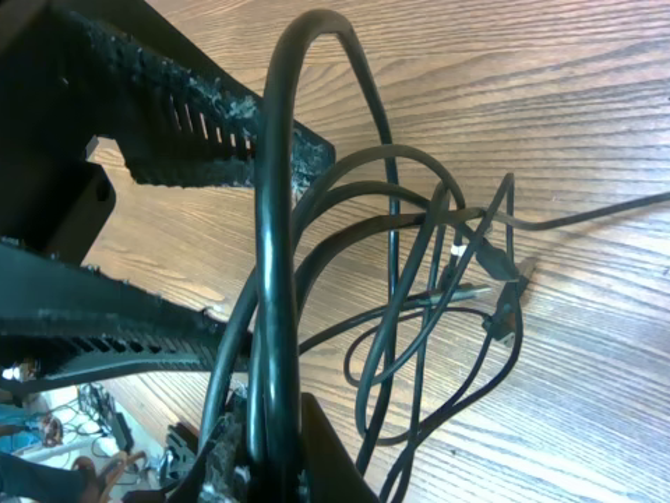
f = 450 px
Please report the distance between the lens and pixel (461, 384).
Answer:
Around 37.9 cm
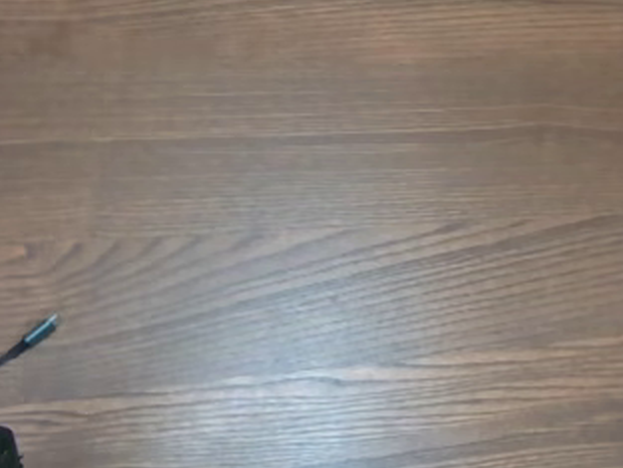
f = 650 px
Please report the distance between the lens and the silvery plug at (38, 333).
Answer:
Around 49.0 cm
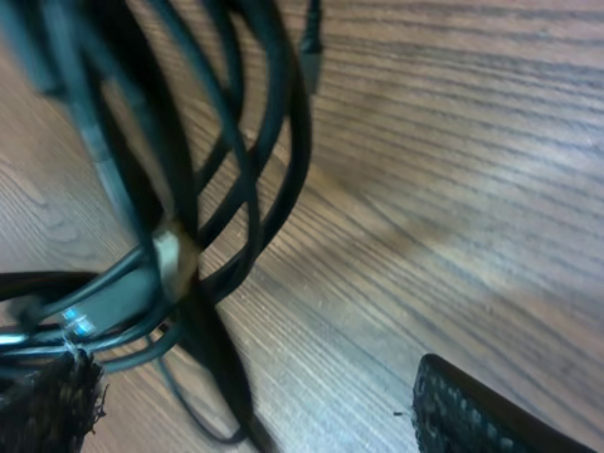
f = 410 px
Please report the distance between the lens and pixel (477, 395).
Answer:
Around 7.4 cm
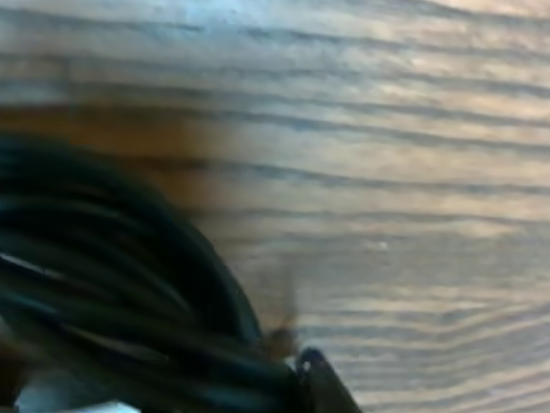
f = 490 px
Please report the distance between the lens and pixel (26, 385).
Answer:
Around 9.0 cm
